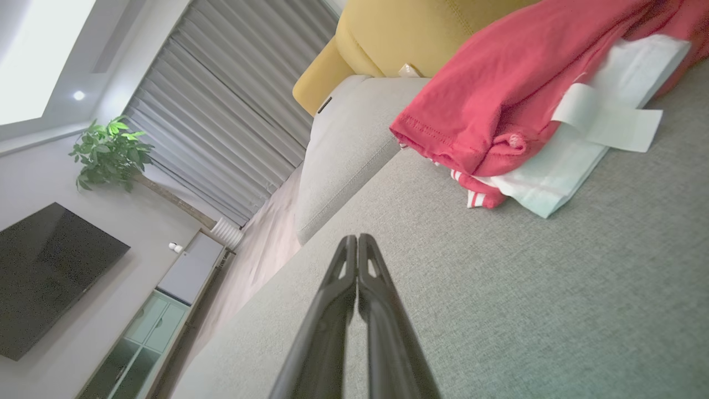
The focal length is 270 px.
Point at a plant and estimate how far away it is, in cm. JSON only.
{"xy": [111, 149], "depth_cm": 278.2}
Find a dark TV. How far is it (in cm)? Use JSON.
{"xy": [50, 277], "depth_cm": 190.8}
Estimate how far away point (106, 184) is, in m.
2.912
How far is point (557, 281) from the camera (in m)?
0.147
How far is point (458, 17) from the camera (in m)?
0.490
